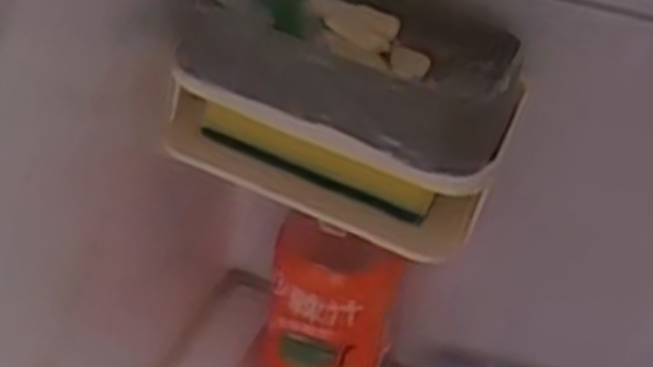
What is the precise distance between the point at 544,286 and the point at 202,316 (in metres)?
0.179

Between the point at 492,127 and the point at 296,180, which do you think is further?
the point at 296,180

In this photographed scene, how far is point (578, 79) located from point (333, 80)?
12.4cm

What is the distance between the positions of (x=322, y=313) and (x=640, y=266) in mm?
144

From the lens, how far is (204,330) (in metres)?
0.582

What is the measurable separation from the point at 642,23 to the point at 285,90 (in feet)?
0.481

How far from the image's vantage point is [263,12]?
41.7 centimetres

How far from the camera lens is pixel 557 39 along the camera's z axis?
1.475 feet

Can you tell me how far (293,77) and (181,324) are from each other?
0.222m

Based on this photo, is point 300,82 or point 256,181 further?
point 256,181

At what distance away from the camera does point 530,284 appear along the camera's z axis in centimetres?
52.4

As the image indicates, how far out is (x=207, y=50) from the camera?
1.310ft

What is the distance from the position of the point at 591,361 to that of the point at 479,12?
0.188 metres

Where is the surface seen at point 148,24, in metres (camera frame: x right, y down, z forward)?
(-0.073, -0.065, 0.443)

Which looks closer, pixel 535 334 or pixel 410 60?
pixel 410 60

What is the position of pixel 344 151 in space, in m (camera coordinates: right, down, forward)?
(0.007, -0.012, 0.408)

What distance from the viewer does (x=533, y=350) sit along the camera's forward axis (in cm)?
54.1

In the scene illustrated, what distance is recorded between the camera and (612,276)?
50.8 centimetres

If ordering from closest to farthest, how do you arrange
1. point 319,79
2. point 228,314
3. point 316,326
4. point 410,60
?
point 319,79 → point 410,60 → point 316,326 → point 228,314

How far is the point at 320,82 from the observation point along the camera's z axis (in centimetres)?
38.9

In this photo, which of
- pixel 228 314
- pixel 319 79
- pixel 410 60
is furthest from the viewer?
pixel 228 314

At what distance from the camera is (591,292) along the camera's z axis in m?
0.516

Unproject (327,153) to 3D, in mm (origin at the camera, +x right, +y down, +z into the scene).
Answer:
(0, -12, 419)
